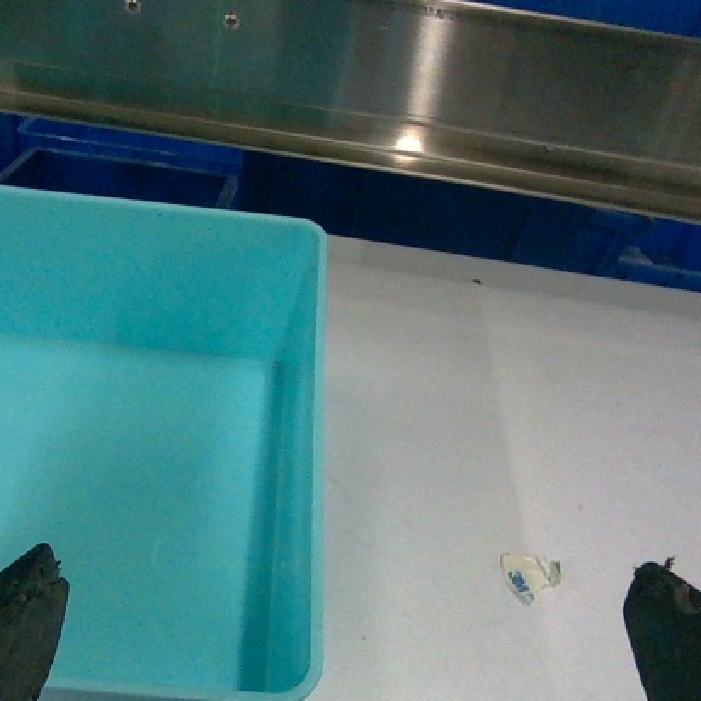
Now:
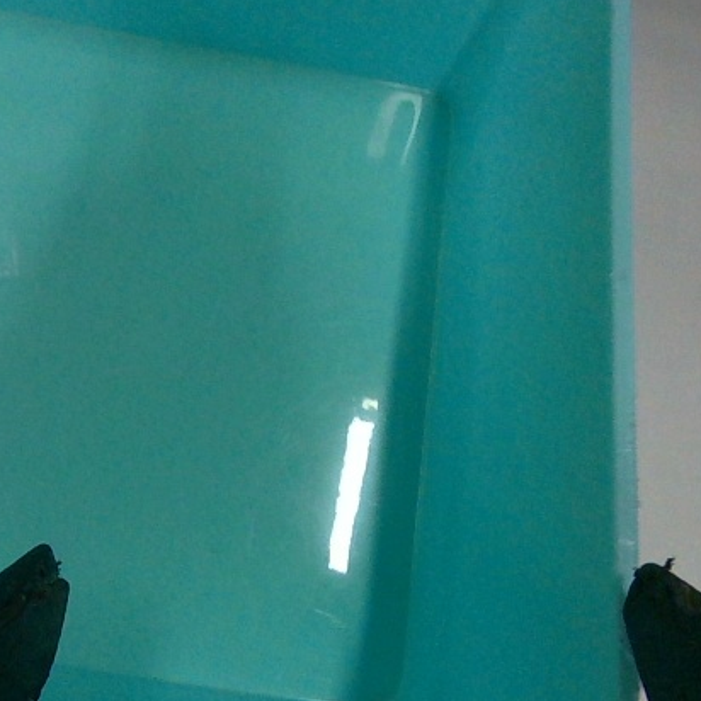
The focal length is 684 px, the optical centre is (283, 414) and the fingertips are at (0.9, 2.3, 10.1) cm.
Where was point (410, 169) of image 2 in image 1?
[261, 406]
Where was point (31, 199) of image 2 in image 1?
[22, 443]
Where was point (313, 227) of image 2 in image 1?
[203, 444]
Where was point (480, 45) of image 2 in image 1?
[289, 335]
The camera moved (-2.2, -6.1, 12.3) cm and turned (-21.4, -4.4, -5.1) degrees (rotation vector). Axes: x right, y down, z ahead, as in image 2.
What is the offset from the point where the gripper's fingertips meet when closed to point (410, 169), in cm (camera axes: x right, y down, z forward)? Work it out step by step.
In image 1: (261, 406)
Lens distortion: small
With the camera's turn undone = (261, 406) rotated by (21.4, 4.4, 5.1) degrees = (327, 137)
Parallax in x = 327 - 410 = -83 px
Pixels from centre = 327 - 283 = 44 px
Depth = (focal length * move right - pixels from centre * move ahead) / parallax = (684 * (-2.2) - 44 * 12.3) / (-83) = (-1504.8 - 541.2) / (-83) = -2046 / (-83) = 24.7 cm
Right of the camera = (x - centre x) * depth / focal length = (410 - 283) * 24.7 / 684 = 4.6 cm
Down from the camera = (y - centre y) * depth / focal length = (169 - 414) * 24.7 / 684 = -8.8 cm
Offset = (right, down, depth) - fingertips = (4.6, -8.8, 24.7) - (0.9, 2.3, 10.1) = (3.7, -11.1, 14.6) cm
Between the fingers? no
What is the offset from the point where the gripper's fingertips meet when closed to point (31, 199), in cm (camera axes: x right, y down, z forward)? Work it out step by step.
In image 1: (22, 443)
Lens distortion: small
With the camera's turn undone = (22, 443) rotated by (21.4, 4.4, 5.1) degrees = (77, 159)
Parallax in x = 77 - 31 = 46 px
Pixels from centre = 77 - 283 = -206 px
Depth = (focal length * move right - pixels from centre * move ahead) / parallax = (684 * (-2.2) - (-206) * 12.3) / 46 = (-1504.8 - (-2533.8)) / 46 = 1029 / 46 = 22.4 cm
Right of the camera = (x - centre x) * depth / focal length = (31 - 283) * 22.4 / 684 = -8.3 cm
Down from the camera = (y - centre y) * depth / focal length = (199 - 414) * 22.4 / 684 = -7.0 cm
Offset = (right, down, depth) - fingertips = (-8.3, -7.0, 22.4) - (0.9, 2.3, 10.1) = (-9.2, -9.3, 12.3) cm
Between the fingers? no
